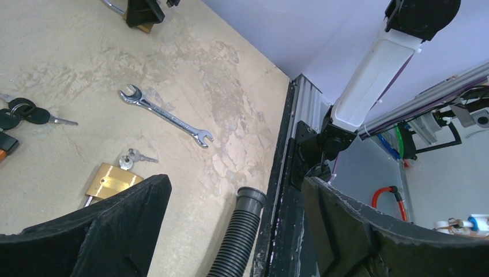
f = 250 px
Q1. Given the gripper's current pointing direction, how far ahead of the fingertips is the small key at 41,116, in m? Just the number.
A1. 0.147

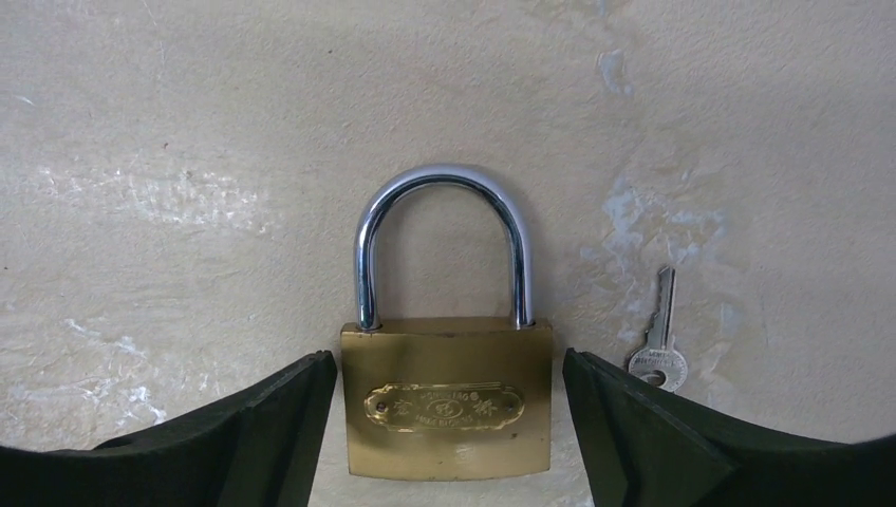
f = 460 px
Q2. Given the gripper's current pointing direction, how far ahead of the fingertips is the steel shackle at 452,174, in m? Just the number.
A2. 0.043

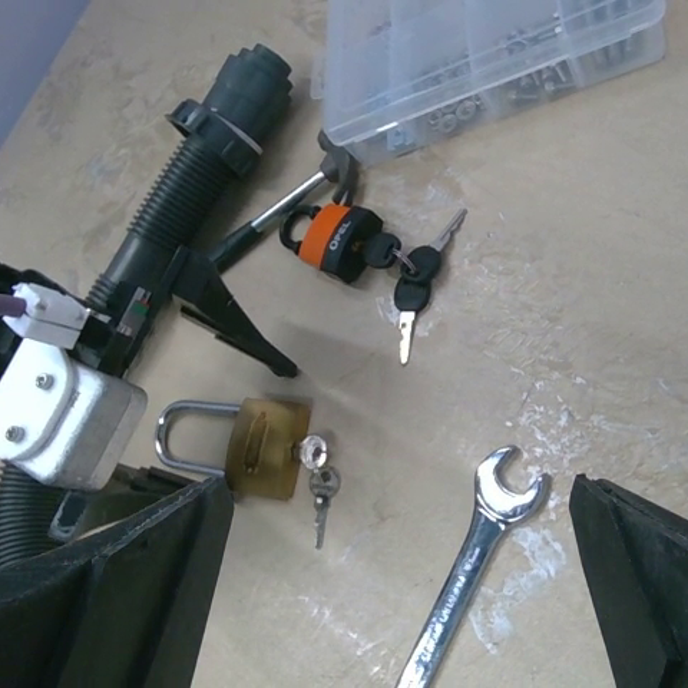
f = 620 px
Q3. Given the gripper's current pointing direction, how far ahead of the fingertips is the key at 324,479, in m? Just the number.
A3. 0.131

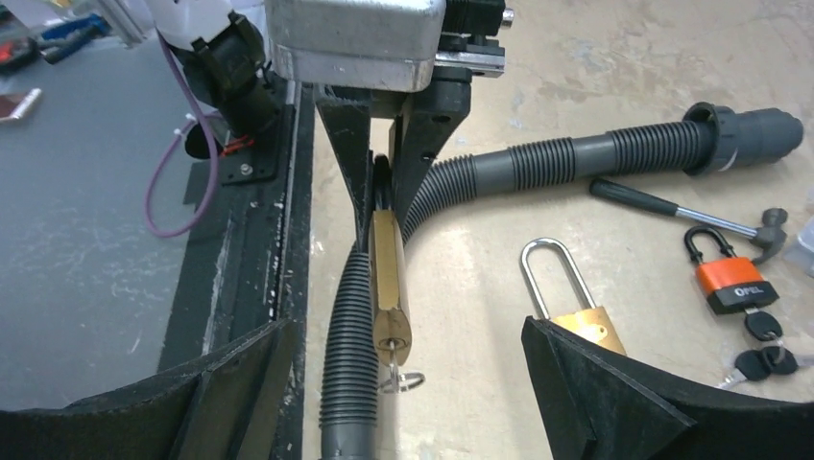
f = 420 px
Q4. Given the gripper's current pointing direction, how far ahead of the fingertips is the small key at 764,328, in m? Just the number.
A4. 0.104

